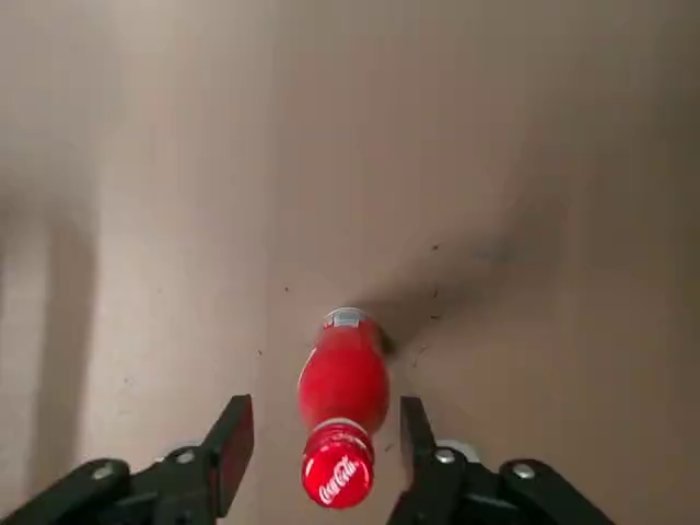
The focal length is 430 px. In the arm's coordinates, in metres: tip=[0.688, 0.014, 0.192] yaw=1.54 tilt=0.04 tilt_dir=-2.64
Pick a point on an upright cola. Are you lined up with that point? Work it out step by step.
Upright cola: pixel (341, 377)
Going straight down, the gripper lands at: (339, 353)
Offset right in the image ~ 0.002 m
Offset up in the image ~ -0.007 m
Image right, in the arm's axes = (cos(yaw), sin(yaw)) = (cos(1.54), sin(1.54)) = (0.031, 1.000)
Image up, in the arm's axes = (-sin(yaw), cos(yaw)) = (-1.000, 0.031)
Move = offset right * image right + offset up * image up = 0.002 * (0.031, 1.000) + (-0.007) * (-1.000, 0.031) = (0.007, 0.002) m
New position = tip + move = (0.688, 0.014) + (0.007, 0.002) = (0.695, 0.016) m
Distance to move = sqrt(0.007**2 + 0.002**2) = 0.007 m
Lined up (within 0.02 m)? 0.007 < 0.02, so yes
